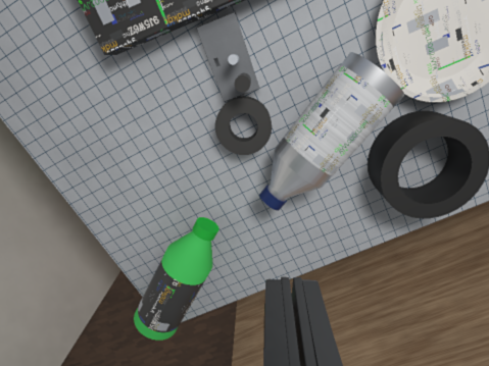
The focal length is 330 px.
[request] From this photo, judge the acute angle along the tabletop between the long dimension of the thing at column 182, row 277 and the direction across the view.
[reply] Roughly 63 deg.
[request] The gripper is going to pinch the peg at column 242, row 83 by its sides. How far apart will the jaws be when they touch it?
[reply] Roughly 16 mm.
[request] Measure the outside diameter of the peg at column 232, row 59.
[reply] Roughly 9 mm.
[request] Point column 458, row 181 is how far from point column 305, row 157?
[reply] Roughly 182 mm.
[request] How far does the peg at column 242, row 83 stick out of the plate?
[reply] Roughly 43 mm.
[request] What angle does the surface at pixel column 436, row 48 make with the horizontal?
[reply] Roughly 0 deg.
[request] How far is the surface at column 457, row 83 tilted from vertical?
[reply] Roughly 51 deg.
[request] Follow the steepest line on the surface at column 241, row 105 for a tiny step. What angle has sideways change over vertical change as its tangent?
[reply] Roughly 90 deg.
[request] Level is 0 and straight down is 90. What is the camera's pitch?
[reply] Roughly 69 deg.
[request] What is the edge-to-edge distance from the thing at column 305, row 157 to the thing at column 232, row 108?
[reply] Roughly 11 mm.
